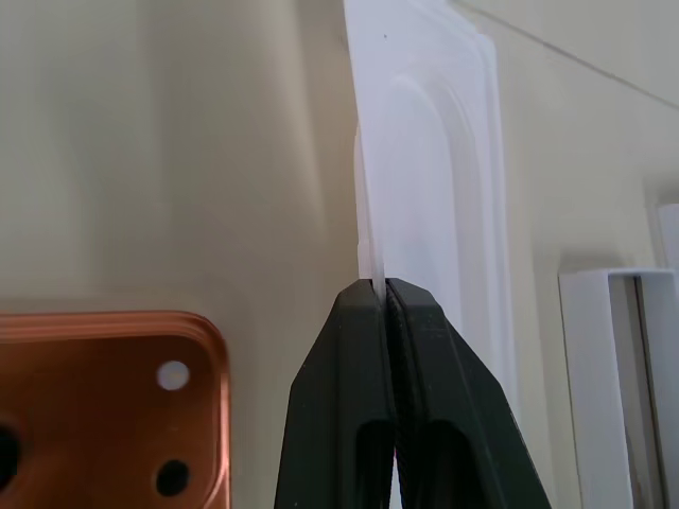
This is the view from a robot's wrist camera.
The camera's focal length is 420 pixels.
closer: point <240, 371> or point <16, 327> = point <16, 327>
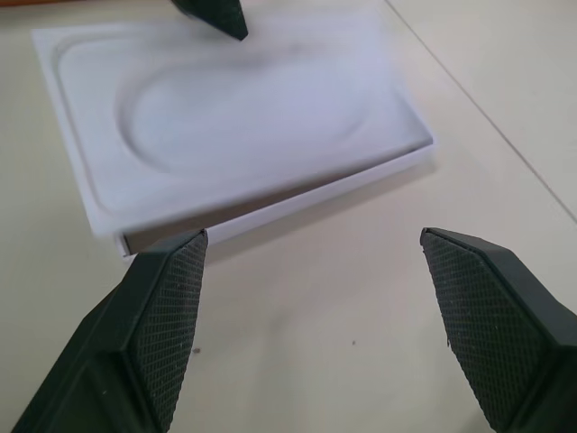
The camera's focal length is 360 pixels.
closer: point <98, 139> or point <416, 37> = point <98, 139>
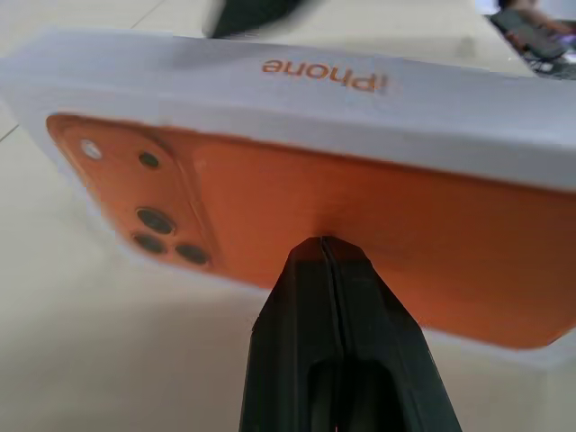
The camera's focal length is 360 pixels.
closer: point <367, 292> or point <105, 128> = point <367, 292>
